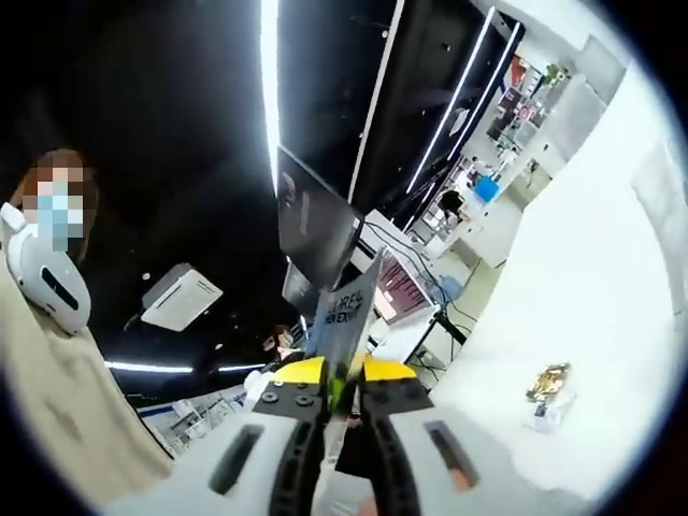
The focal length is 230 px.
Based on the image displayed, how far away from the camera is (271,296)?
434.3 centimetres

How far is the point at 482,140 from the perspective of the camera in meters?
4.400

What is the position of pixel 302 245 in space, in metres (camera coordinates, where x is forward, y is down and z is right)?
(0.876, -0.046, -0.154)

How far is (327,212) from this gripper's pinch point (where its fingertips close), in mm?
503

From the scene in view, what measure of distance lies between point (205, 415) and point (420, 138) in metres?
7.761

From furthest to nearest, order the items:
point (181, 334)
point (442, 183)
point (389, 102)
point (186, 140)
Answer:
point (442, 183), point (181, 334), point (389, 102), point (186, 140)

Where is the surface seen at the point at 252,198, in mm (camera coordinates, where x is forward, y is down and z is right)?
(2381, -676, -1025)

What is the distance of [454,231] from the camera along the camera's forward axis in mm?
3423

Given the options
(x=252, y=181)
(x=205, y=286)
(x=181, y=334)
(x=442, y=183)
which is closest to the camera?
(x=252, y=181)

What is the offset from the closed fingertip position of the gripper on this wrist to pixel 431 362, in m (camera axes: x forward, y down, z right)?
(1.727, 0.942, 0.837)

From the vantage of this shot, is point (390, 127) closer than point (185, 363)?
Yes

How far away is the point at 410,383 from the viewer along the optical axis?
0.264 ft

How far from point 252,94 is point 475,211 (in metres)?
2.842

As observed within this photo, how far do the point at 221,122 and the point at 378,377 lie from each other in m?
2.085

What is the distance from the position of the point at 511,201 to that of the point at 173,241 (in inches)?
153.41

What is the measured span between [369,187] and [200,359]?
5.130 metres

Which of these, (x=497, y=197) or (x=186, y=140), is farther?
(x=497, y=197)

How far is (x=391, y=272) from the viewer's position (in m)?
0.698

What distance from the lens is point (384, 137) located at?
10.708 ft

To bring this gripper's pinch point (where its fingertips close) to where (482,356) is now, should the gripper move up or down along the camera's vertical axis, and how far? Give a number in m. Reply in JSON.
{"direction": "down", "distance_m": 0.174}

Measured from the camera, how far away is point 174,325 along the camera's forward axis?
92.53 inches

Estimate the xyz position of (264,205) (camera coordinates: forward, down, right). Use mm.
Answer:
(2626, -637, -947)

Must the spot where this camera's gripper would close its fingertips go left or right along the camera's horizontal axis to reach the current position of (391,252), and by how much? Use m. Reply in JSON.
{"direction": "right", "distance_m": 0.135}

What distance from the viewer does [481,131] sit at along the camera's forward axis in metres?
4.292

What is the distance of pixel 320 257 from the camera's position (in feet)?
2.606

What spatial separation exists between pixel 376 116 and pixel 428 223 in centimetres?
377.9

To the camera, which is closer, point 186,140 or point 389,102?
point 186,140
